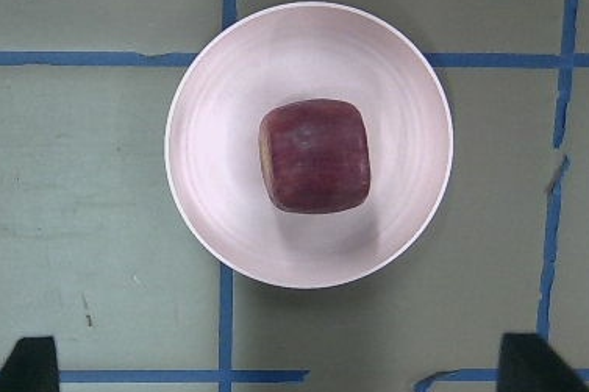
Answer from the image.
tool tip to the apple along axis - 11.2 inches
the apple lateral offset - 1.5 inches to the right
